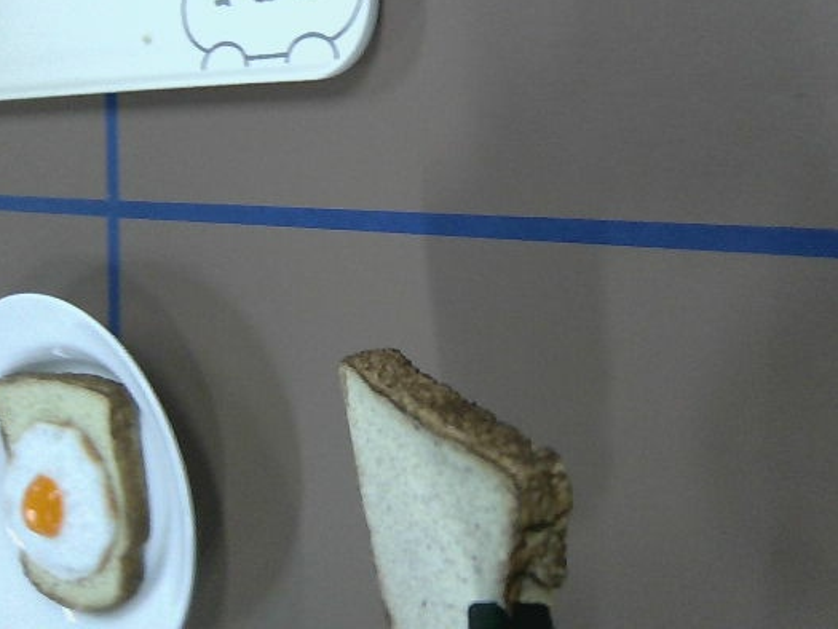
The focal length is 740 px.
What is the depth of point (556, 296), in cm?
30.1
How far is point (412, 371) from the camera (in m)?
0.182
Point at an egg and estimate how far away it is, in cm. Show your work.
Pixel: (59, 497)
Edges: (55, 425), (65, 578)
Size in the image = √((65 − 55)² + (578 − 425)²) = 153 px
Real size ≈ 8.8 cm
Depth = focal length × real size ÷ size in the image = 740 × 8.8 ÷ 153 = 42.6 cm
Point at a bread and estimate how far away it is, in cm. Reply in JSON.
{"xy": [468, 502], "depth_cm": 14.8}
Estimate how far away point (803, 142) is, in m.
0.255
